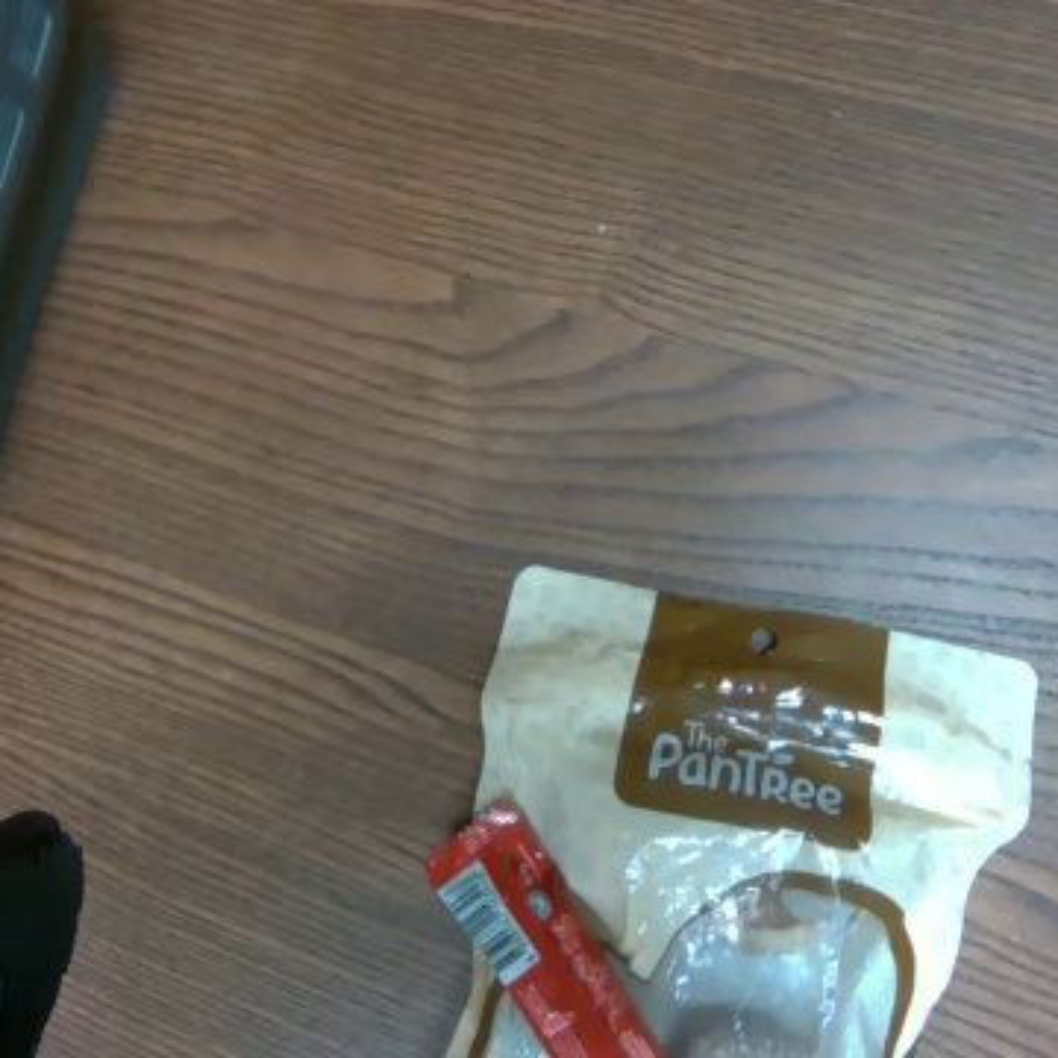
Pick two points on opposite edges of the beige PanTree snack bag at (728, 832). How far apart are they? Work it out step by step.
Physical span ≈ 14.6 cm
Edge pixels: (479, 790), (974, 875)
Span in the image = √((974 - 479)² + (875 - 790)²) = 502 px
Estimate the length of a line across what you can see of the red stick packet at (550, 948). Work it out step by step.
Physical span ≈ 2.9 cm
Edge pixels: (500, 980), (587, 925)
Span in the image = √((587 - 500)² + (980 - 925)²) = 103 px
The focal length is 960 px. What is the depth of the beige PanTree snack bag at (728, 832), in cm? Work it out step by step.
Depth = focal length × physical span / span in the image = 960 × 14.6 / 502 = 27.9 cm
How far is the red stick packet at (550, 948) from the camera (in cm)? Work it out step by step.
Depth = focal length × physical span / span in the image = 960 × 2.9 / 103 = 27.0 cm
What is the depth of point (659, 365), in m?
0.302
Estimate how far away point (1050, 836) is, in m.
0.271
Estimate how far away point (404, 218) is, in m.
0.319
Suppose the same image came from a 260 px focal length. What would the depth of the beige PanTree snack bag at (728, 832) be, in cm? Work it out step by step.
Depth = focal length × physical span / span in the image = 260 × 14.6 / 502 = 7.6 cm
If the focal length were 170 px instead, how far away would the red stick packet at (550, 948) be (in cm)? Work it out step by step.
Depth = focal length × physical span / span in the image = 170 × 2.9 / 103 = 4.8 cm
